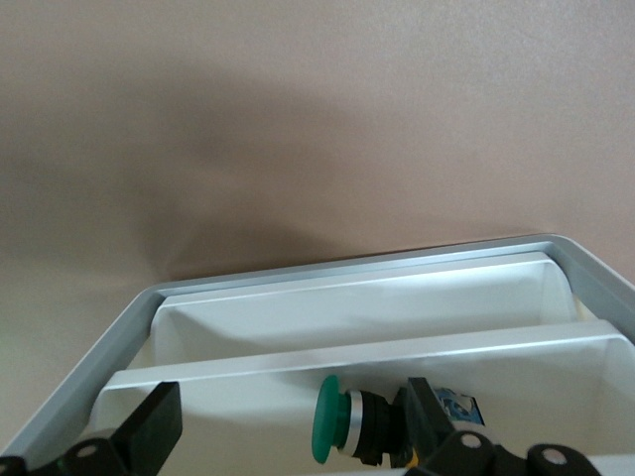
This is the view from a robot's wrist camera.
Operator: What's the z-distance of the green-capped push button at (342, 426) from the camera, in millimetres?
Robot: 170 millimetres.
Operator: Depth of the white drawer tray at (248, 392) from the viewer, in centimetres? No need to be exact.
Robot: 19 centimetres.
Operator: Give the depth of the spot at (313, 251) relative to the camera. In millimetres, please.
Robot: 260 millimetres.
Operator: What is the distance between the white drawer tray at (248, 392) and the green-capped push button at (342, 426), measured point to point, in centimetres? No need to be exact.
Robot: 5 centimetres.
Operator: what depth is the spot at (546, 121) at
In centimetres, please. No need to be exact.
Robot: 21 centimetres.
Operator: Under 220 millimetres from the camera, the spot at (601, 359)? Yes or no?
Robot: Yes.
